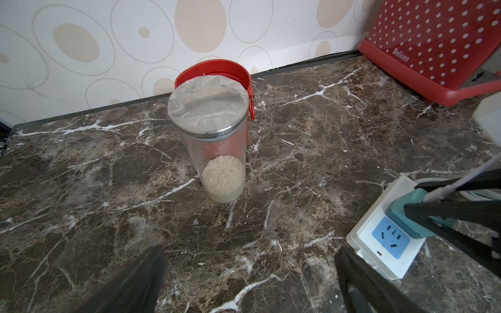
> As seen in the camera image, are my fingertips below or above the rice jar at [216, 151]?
The fingertips appear below the rice jar at [216, 151] in the camera image.
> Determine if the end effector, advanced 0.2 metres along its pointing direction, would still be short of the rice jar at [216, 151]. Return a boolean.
False
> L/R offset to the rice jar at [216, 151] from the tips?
Should be 2.9 centimetres left.
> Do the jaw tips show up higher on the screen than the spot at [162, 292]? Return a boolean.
True.
